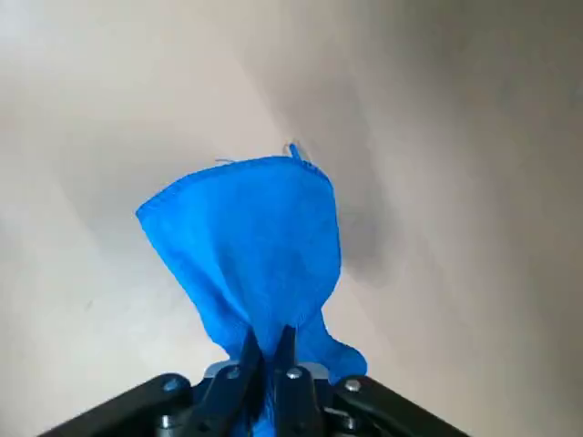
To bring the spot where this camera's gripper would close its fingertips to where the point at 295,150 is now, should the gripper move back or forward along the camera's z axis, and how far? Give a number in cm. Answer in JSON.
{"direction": "forward", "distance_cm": 11.9}

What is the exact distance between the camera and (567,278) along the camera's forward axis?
11.99 inches

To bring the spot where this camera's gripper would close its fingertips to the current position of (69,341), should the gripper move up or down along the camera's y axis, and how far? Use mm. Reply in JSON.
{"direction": "down", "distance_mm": 51}

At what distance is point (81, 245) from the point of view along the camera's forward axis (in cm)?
28.6

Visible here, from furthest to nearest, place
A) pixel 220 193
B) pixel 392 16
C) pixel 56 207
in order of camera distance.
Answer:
pixel 56 207 → pixel 392 16 → pixel 220 193

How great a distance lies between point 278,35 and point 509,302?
0.295 meters

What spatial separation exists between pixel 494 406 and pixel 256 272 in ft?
1.019

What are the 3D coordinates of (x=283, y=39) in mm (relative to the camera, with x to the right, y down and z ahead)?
(-7, -134, 260)

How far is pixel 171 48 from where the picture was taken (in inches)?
10.19

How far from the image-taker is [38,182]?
0.275 metres

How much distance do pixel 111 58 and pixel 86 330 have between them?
0.223 meters

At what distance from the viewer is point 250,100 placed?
0.268 metres

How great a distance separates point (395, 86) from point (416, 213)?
10.1 centimetres

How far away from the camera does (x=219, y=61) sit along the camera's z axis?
26.2 cm

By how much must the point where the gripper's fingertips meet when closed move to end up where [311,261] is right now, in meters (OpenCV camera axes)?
(0.017, -0.036, 0.002)

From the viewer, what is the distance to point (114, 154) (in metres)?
0.273

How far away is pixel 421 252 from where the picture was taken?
296 mm

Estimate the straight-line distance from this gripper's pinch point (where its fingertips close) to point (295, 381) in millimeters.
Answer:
52

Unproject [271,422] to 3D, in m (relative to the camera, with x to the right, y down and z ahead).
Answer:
(-0.007, 0.068, 0.117)

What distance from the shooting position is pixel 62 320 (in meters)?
0.298

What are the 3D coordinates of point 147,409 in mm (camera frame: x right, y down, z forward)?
(-38, 50, 92)

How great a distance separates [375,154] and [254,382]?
0.690 feet

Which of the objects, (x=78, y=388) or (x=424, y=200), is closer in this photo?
(x=424, y=200)

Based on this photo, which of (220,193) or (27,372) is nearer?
(220,193)

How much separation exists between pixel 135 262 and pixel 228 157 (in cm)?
11.7

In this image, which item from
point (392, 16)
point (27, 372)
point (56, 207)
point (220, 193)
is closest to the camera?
point (220, 193)

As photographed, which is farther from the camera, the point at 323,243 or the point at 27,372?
the point at 27,372
